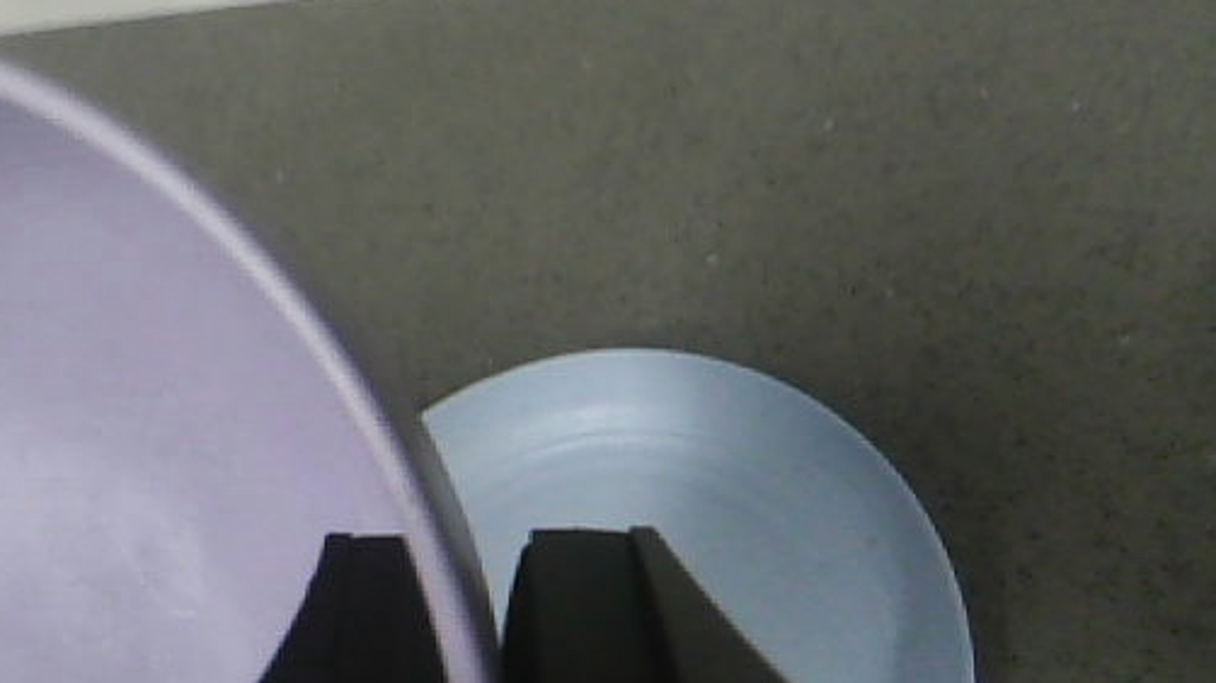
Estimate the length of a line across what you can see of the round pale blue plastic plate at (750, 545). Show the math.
Actual span ~ 18.7 cm
Edge pixels: (429, 411), (968, 636)
Apparent span = sqrt((968 - 429)**2 + (636 - 411)**2) = 584 px
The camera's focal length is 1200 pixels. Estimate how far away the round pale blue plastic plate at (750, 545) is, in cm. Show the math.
Distance from the camera = focal length * actual span / apparent span = 1200 * 18.7 / 584 = 38.4 cm
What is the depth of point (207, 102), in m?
0.667
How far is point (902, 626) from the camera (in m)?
0.348
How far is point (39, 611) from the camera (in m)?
0.159
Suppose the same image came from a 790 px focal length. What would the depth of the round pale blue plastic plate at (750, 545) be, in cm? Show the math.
Distance from the camera = focal length * actual span / apparent span = 790 * 18.7 / 584 = 25.3 cm
